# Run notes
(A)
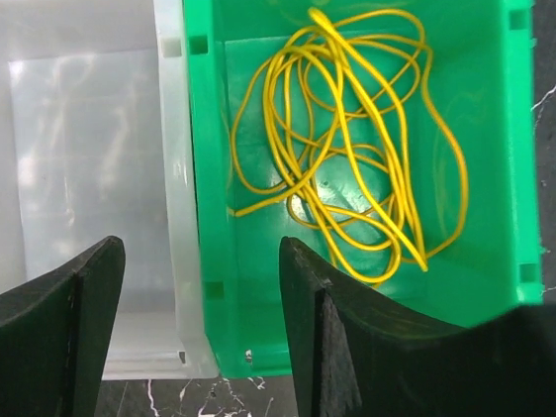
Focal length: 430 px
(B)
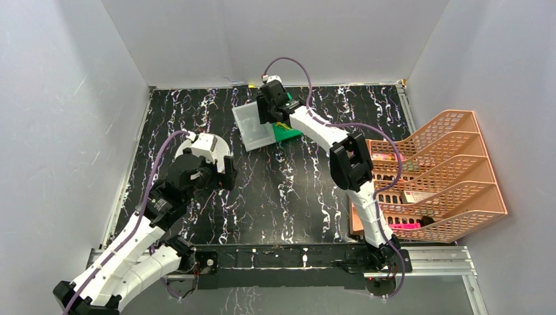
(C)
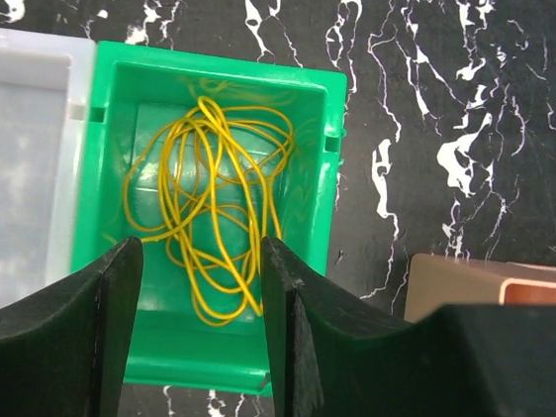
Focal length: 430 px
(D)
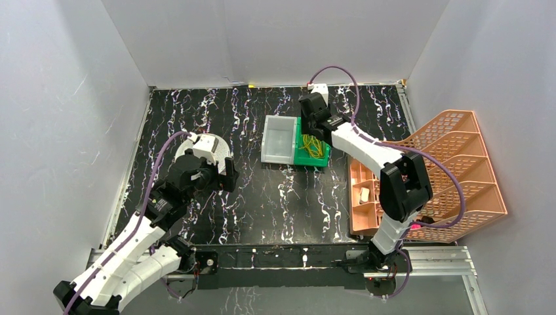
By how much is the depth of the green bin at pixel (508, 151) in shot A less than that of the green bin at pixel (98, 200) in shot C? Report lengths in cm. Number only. 5.0
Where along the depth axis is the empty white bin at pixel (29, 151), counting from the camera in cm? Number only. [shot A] 24.1
